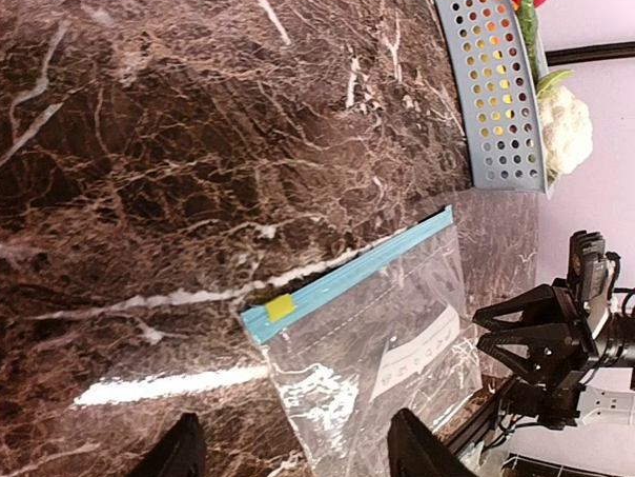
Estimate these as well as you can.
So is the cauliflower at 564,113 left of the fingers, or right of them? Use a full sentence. Measured against the claw, the cauliflower at 564,113 lies right.
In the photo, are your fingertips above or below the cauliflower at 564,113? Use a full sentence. In the photo, the fingertips are below the cauliflower at 564,113.
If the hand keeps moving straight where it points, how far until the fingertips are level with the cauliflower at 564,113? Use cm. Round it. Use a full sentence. Along where the gripper points, the separation between its tips and the cauliflower at 564,113 is 30 cm.
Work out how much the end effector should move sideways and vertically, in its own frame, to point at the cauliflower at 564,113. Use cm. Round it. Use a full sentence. To line the gripper up with the cauliflower at 564,113 in its own frame, it should move 32 cm to the right and 9 cm up.
